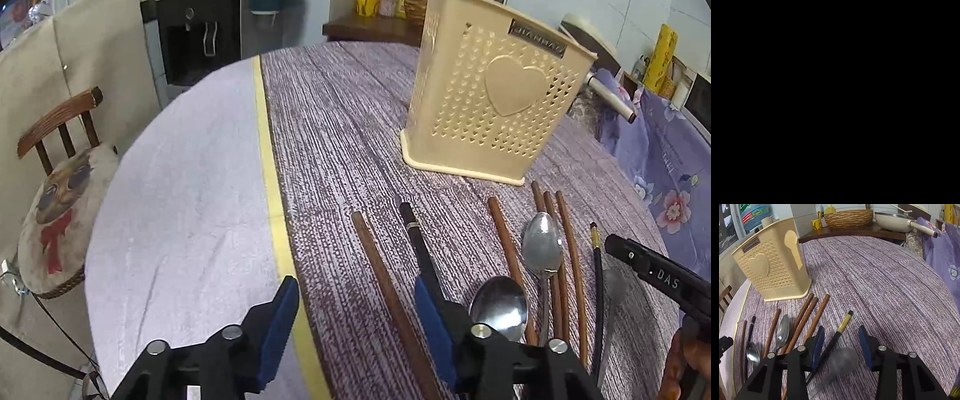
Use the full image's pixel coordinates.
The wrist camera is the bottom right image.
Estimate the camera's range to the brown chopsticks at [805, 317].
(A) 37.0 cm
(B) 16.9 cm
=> B
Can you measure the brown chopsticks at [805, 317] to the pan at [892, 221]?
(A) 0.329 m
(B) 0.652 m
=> B
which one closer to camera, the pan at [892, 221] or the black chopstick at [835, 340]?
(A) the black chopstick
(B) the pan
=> A
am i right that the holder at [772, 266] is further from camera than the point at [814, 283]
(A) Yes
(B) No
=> B
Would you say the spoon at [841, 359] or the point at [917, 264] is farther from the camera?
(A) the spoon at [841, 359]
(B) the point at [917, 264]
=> B
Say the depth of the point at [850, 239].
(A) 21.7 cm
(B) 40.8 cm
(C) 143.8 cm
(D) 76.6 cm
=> B
